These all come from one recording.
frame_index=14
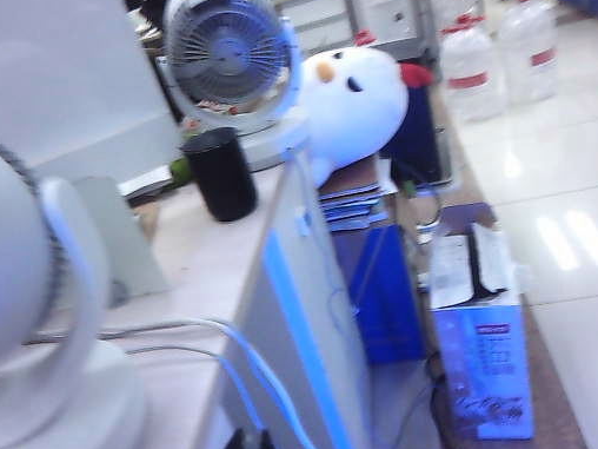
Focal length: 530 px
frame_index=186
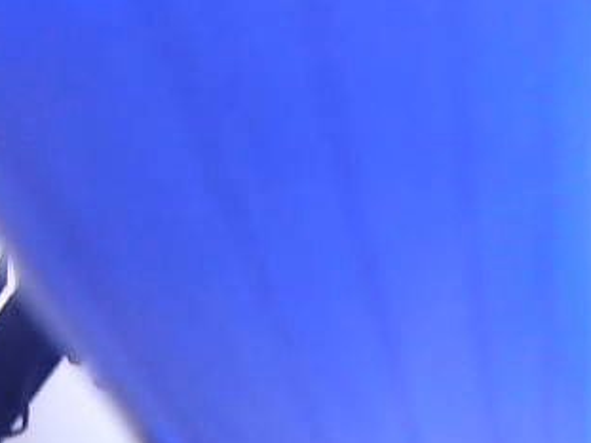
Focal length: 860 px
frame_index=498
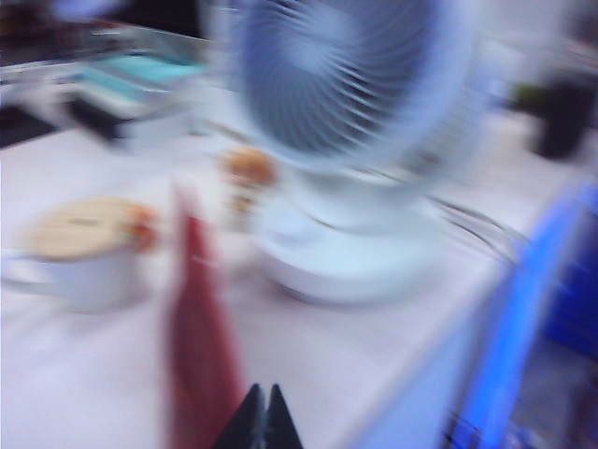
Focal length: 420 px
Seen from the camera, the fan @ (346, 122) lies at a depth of 0.32 meters.
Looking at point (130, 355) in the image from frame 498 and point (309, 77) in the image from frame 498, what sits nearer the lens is point (309, 77) in the image from frame 498.
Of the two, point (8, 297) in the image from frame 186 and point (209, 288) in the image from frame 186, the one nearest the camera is point (209, 288) in the image from frame 186.
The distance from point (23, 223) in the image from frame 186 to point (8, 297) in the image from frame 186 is 0.48 meters.
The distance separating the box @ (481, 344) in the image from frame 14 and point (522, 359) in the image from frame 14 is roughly 0.08 meters.
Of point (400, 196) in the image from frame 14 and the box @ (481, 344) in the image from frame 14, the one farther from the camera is point (400, 196) in the image from frame 14.
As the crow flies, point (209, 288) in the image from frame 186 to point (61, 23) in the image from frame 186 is 0.01 meters.
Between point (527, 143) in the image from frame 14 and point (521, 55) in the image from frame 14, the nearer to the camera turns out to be point (527, 143) in the image from frame 14.
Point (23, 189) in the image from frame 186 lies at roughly 0.03 meters from the camera.
